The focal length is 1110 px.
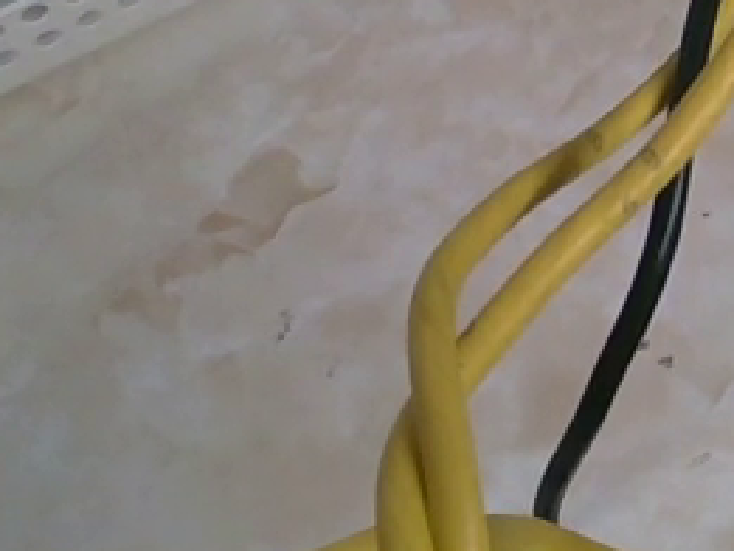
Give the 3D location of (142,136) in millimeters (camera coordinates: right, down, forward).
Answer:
(-75, -47, 375)

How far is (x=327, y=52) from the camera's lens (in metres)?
0.384

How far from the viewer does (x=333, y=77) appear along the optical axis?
380 mm

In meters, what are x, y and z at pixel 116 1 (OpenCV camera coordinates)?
(-0.082, -0.091, 0.365)

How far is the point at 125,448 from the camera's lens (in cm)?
33.5

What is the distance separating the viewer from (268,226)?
35.9 cm

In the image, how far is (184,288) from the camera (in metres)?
0.353

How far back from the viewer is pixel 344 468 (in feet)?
1.077

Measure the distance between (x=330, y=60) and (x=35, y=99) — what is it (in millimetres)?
101

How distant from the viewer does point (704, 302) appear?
0.341 m

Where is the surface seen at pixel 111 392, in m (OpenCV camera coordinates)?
(-0.075, 0.034, 0.341)

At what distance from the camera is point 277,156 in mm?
369

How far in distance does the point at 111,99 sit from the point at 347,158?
84 millimetres

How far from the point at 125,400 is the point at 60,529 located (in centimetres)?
4.0

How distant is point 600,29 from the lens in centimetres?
38.2
